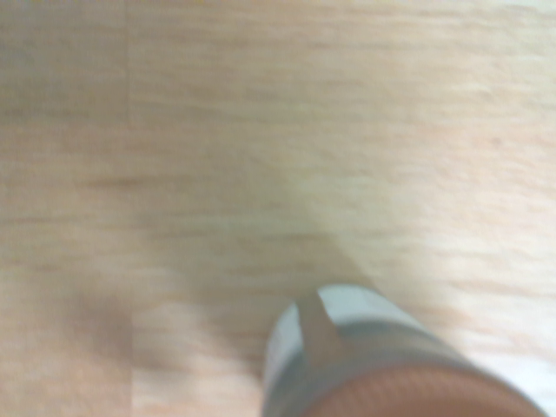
The point at x=433, y=105 lies at roughly 20.4 centimeters from the camera.
The point at x=214, y=57 sits 20.1 centimeters from the camera.
The camera's distance to the point at x=134, y=395 comes out to 20.3 centimeters.
The camera depth at the point at x=539, y=398 is 20.5 centimeters.
